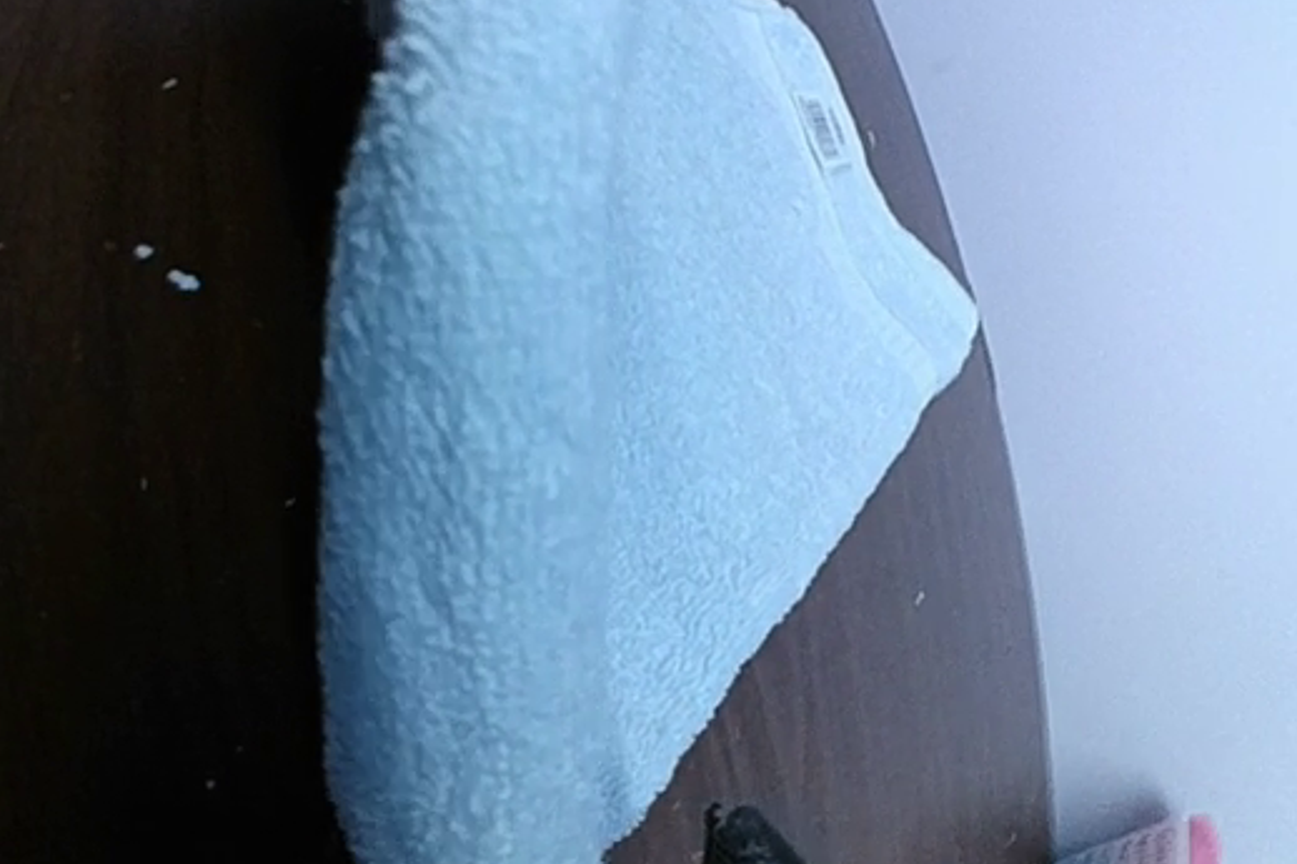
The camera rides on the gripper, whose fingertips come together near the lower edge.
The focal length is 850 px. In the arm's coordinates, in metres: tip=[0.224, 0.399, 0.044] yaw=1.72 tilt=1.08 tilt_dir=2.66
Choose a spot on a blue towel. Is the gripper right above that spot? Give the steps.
Blue towel: pixel (642, 331)
Spot straight below the gripper: (541, 850)
Gap right in the picture ≈ 0.051 m
Gap up in the picture ≈ 0.091 m
Picture right, in the arm's axes = (cos(yaw), sin(yaw)) = (cos(1.72), sin(1.72)) = (-0.149, 0.989)
Picture up, in the arm's axes = (-sin(yaw), cos(yaw)) = (-0.989, -0.149)
Move = gap right * picture right + gap up * picture up = 0.051 * (-0.149, 0.989) + 0.091 * (-0.989, -0.149) = (-0.098, 0.037) m
Target = tip + move = (0.224, 0.399) + (-0.098, 0.037) = (0.126, 0.436) m
Length of the move = sqrt((-0.098)^2 + 0.037^2) = 0.105 m
Lined up (within 0.02 m)? 0.105 >= 0.02, so no
